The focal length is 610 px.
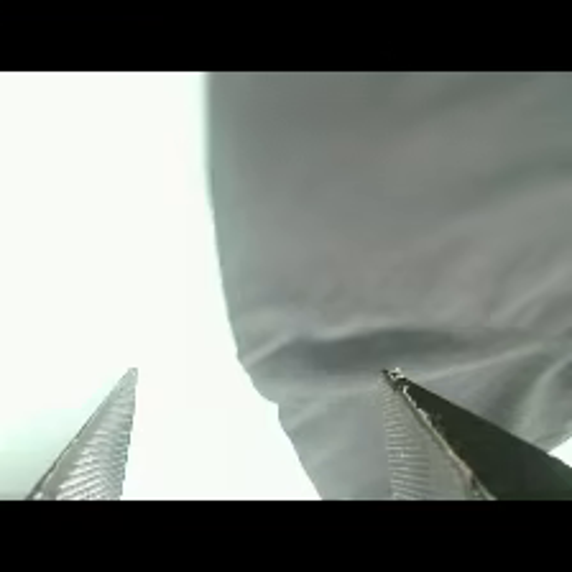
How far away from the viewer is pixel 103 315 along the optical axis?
0.707 feet

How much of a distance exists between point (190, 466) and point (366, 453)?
0.103 metres

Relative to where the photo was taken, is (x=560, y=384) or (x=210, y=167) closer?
(x=210, y=167)

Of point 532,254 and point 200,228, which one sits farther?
point 532,254

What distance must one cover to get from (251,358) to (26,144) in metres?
0.126

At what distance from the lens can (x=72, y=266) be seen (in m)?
0.198

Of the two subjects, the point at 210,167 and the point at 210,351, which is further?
the point at 210,351

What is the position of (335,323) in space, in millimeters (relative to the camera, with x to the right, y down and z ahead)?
(29, 11, 256)

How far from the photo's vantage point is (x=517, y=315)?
29.6cm

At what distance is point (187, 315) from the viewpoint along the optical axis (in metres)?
0.228

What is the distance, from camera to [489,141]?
219 millimetres

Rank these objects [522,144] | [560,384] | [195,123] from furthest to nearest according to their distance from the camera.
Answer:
[560,384]
[522,144]
[195,123]

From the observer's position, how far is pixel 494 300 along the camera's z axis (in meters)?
0.282

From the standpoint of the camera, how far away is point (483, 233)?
250mm

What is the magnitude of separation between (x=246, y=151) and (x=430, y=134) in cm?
6.5

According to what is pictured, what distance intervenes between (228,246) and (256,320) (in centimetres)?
3.9

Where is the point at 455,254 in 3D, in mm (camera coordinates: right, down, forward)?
(78, -17, 252)

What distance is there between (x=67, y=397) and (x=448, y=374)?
0.607 ft

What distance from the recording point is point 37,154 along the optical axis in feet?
0.559

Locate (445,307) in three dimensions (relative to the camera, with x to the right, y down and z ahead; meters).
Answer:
(0.080, 0.005, 0.274)

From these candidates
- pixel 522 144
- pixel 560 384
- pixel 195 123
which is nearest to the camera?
pixel 195 123

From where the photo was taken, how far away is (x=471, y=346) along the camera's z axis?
11.89 inches
